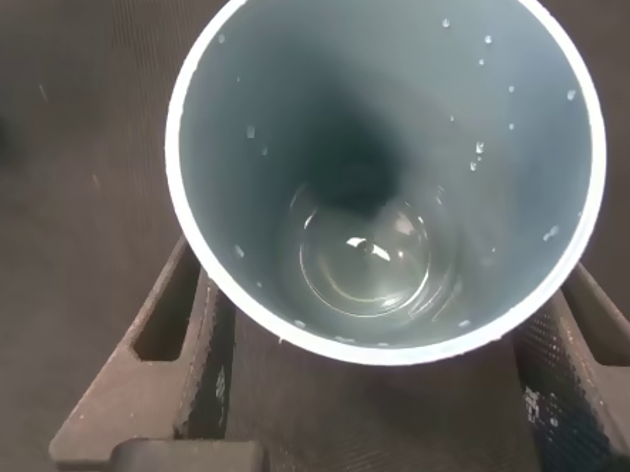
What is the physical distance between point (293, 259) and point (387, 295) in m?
0.036

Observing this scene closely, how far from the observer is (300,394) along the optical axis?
168 mm

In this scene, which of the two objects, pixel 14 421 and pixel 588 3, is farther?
pixel 588 3

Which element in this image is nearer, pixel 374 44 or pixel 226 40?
pixel 226 40

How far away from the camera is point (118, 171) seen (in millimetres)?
186

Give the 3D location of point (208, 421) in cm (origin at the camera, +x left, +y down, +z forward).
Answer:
(2.0, 3.5, 8.8)

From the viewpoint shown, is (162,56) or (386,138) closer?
(386,138)

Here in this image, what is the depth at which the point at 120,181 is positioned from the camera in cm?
18.5

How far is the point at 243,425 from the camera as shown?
166mm

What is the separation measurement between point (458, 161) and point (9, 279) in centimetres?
16.6

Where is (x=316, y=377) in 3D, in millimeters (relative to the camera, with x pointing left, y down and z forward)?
(-1, 52, 170)

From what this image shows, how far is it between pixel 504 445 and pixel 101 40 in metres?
0.230

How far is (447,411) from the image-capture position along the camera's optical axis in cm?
16.6

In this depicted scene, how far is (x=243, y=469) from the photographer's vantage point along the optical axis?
6.6 centimetres

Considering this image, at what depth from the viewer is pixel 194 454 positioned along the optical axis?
0.223 ft

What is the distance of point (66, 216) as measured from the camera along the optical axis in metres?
0.182

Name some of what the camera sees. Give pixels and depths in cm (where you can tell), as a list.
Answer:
- little water (363, 256)
- cup (381, 64): 11.7 cm

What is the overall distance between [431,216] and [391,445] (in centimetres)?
8.3
